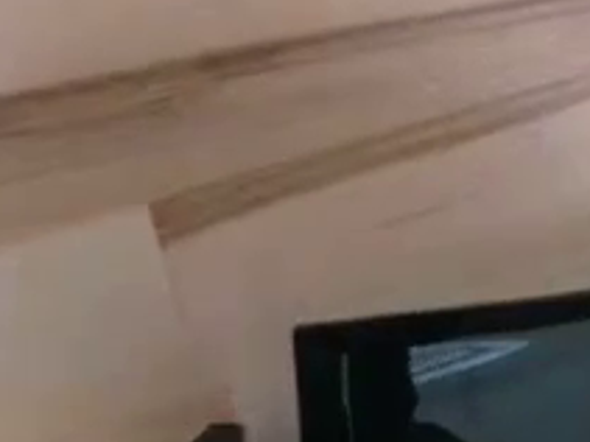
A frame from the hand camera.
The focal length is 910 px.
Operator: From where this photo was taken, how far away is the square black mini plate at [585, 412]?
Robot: about 111 mm
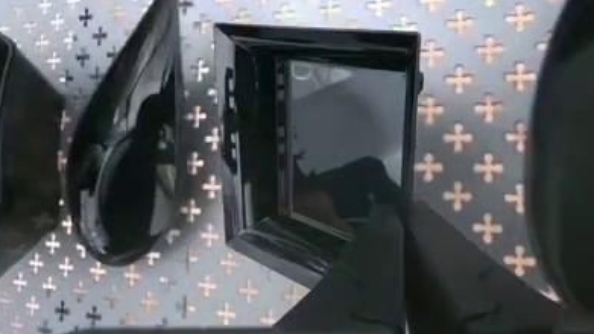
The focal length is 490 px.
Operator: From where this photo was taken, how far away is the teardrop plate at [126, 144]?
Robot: about 166 mm
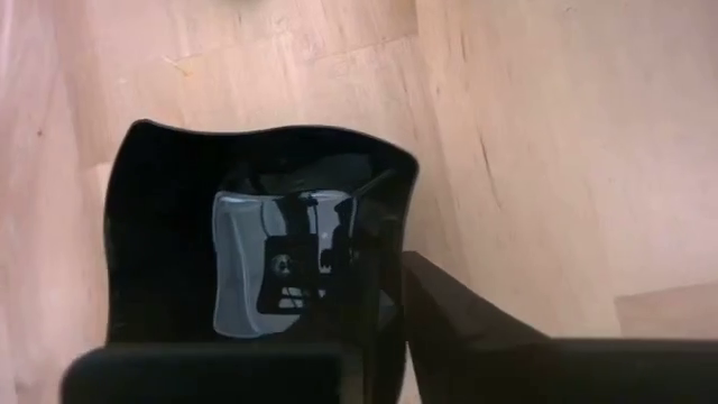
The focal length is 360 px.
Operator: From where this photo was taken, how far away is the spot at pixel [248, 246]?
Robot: about 116 mm
